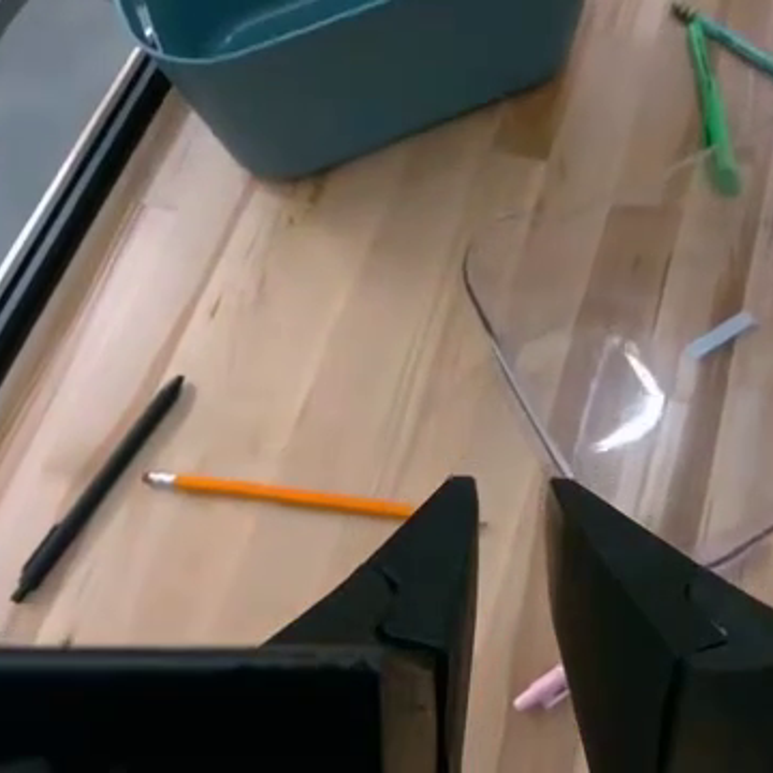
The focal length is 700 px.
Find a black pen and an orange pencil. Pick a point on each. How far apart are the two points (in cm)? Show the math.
Black pen: pixel (69, 527), depth ≈ 37.4 cm
Orange pencil: pixel (192, 484), depth ≈ 38.1 cm
Difference across the image ≈ 6.9 cm
Depth difference = 38.1 - 37.4 = 0.7 cm
Total distance = √(difference across the image² + depth difference²) = √(6.9² + 0.7²) = 6.9 cm
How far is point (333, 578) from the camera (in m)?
0.36
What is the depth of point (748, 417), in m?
0.37
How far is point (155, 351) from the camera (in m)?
0.41
